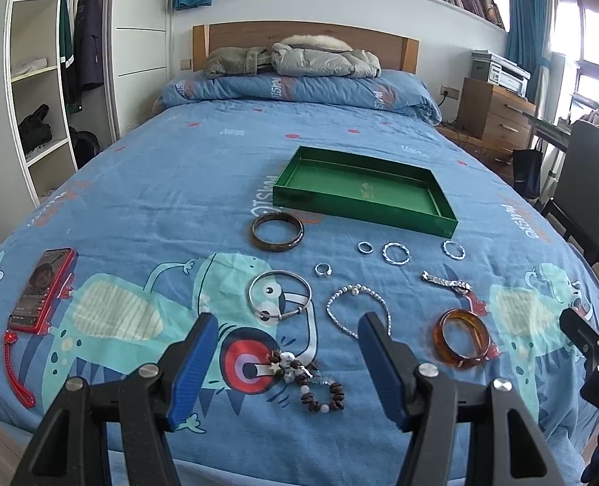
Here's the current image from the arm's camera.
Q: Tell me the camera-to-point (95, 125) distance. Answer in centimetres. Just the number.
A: 113.0
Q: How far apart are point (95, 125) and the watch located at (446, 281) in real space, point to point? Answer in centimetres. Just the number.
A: 174.4
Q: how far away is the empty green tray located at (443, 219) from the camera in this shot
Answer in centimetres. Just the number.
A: 38.1
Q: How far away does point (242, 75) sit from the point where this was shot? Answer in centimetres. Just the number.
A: 121.9
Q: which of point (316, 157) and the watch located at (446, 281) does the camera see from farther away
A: point (316, 157)
